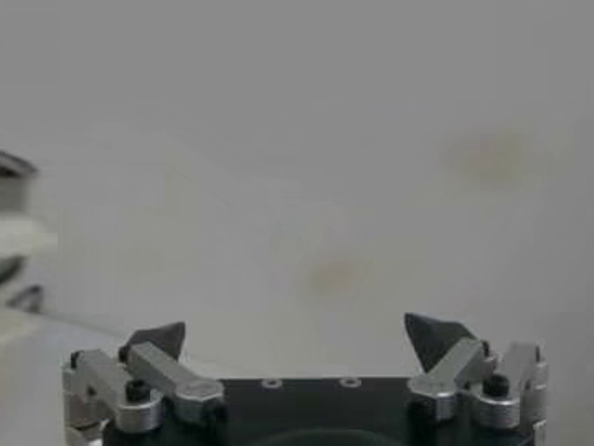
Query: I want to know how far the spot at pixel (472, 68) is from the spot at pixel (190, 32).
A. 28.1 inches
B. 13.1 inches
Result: B
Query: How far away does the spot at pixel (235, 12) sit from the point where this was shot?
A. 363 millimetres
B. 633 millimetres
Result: B
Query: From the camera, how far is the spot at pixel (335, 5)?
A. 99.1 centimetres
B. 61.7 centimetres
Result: B
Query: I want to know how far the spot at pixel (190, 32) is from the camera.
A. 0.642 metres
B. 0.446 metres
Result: A
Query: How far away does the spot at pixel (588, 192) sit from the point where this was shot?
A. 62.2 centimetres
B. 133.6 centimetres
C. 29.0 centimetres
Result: A
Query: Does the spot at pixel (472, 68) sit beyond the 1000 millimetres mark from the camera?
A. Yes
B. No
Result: B
